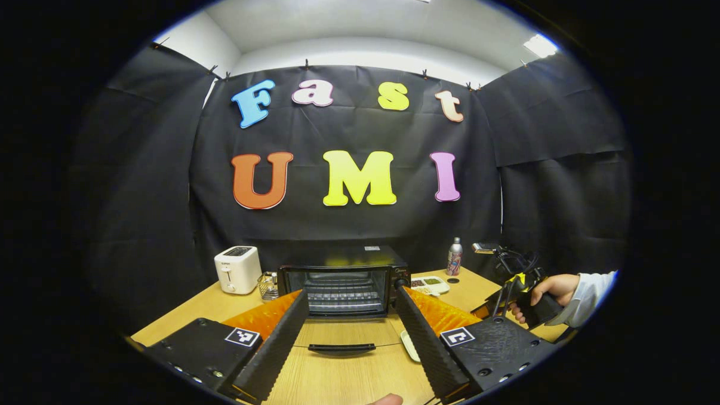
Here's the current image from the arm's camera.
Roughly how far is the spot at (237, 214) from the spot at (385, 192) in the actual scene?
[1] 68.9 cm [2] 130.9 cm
1
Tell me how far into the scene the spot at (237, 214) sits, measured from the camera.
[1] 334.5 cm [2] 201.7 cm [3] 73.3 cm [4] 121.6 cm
3
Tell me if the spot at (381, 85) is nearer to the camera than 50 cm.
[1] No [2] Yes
1
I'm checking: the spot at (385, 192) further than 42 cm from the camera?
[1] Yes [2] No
1
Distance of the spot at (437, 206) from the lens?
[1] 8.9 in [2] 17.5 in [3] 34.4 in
3
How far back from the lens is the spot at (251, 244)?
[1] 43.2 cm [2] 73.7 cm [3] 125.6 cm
2
